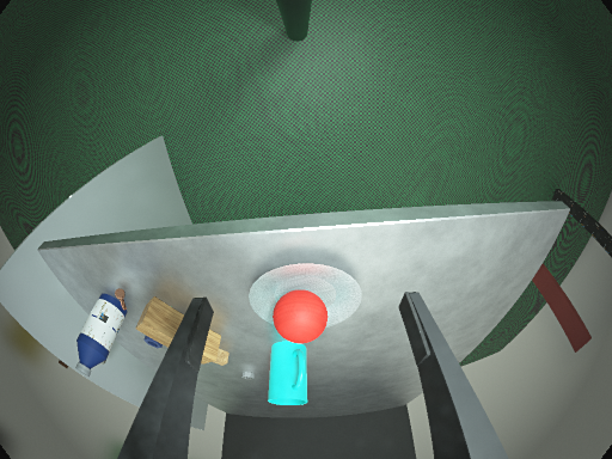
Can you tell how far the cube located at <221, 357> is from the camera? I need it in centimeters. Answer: 40.5
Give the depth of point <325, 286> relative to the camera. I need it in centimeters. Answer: 28.6
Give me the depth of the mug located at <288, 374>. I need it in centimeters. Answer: 33.2
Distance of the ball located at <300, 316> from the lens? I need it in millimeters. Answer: 238
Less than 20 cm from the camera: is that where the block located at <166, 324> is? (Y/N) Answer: N.
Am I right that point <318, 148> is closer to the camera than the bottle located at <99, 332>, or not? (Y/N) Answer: N.
